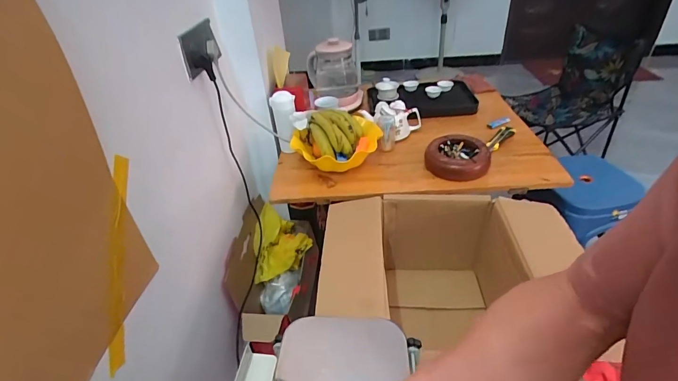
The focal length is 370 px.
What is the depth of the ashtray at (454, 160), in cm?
101.2
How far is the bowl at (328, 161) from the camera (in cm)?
104.2
